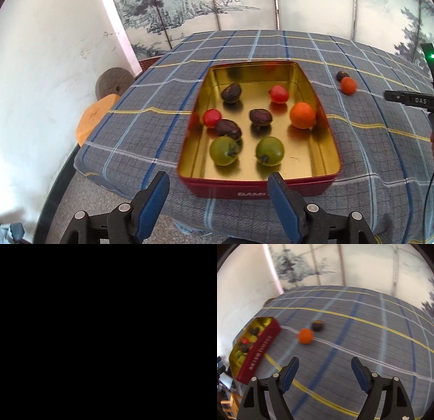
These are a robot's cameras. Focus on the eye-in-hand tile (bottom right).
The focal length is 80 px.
Query: Quick check: width of the brown fruit at pixel (317, 325)?
Result: 3 cm
Query: Roughly how far is the brown fruit at pixel (317, 325) from the tin at pixel (257, 349) in the actual scene?
Result: 18 cm
